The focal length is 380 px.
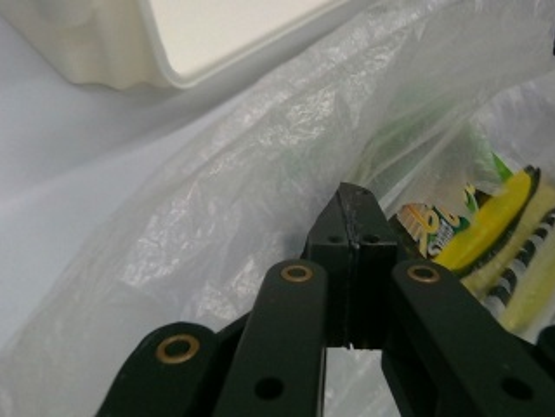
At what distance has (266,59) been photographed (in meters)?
0.23

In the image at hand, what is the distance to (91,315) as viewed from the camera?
132 mm

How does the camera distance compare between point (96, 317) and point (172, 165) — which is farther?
point (172, 165)

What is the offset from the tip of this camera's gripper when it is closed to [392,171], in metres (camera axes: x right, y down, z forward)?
(0.040, -0.020, 0.069)

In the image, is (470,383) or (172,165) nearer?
(470,383)

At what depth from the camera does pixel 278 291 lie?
0.230ft

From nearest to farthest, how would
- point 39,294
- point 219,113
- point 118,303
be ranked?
1. point 118,303
2. point 39,294
3. point 219,113

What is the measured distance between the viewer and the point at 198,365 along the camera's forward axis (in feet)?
0.18

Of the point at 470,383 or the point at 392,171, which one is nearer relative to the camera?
the point at 470,383

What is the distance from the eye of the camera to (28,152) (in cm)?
17.9

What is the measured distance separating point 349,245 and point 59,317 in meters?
0.12

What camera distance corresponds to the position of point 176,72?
0.18m

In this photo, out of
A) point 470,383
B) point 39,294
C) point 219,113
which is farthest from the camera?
point 219,113

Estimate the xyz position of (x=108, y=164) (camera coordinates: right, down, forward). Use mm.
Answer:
(-80, -21, 183)

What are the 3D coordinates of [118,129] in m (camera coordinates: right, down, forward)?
(-0.079, -0.039, 0.193)

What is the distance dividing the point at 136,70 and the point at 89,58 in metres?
0.02

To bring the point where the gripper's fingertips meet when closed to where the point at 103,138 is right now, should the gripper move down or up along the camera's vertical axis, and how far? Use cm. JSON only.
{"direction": "up", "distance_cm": 3.6}

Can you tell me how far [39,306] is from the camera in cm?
15.2

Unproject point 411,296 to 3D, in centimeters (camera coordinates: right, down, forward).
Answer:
(2.3, 1.5, 6.4)

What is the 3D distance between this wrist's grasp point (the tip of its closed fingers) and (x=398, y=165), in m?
0.09

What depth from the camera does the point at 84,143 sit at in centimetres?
18.6

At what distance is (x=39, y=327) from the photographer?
0.14 metres

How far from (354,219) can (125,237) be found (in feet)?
0.36

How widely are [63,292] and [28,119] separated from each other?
8.9cm

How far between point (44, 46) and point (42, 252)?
4.00 inches

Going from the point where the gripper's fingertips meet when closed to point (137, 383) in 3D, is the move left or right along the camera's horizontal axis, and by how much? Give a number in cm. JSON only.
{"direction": "left", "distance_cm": 3.5}

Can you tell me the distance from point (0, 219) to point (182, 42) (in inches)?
5.30
